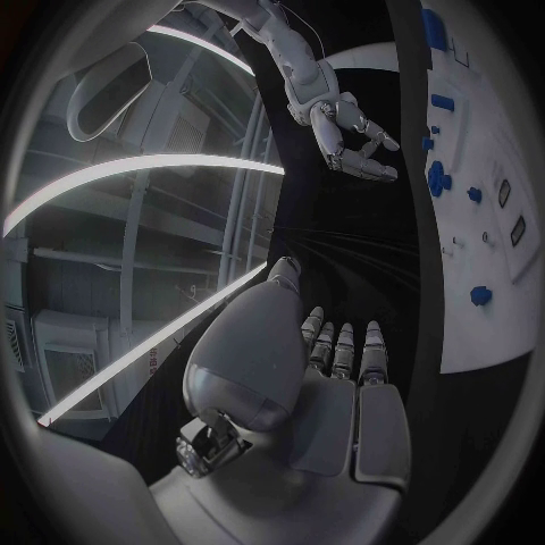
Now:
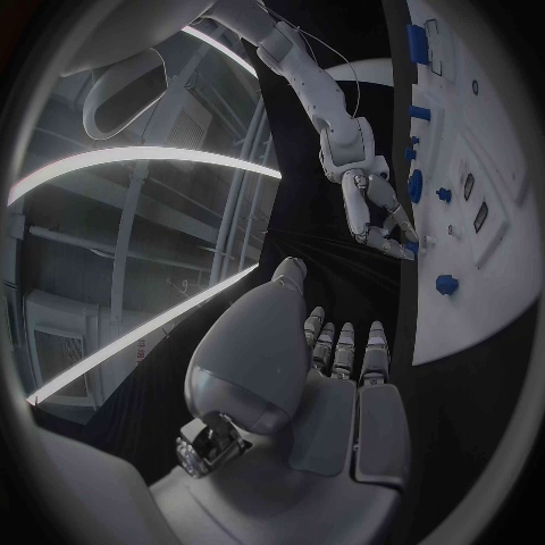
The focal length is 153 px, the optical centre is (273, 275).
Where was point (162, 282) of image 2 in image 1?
[171, 289]
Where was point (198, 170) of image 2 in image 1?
[199, 174]
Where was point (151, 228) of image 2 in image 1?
[156, 237]
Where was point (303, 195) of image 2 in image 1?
[308, 190]
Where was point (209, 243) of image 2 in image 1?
[215, 246]
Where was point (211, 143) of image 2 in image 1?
[211, 146]
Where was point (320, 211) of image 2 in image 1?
[327, 205]
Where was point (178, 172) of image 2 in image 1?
[180, 177]
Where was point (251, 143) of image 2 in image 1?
[251, 141]
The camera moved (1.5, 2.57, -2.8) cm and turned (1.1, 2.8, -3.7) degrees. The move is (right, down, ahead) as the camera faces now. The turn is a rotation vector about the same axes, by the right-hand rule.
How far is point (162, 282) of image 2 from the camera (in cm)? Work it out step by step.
Match in image 1: (171, 289)
Lens distortion: too large to triangulate
Estimated depth ~ 204.7 cm
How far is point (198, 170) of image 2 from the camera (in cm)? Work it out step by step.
Match in image 1: (199, 174)
Lens distortion: too large to triangulate
Estimated depth ~ 203.7 cm
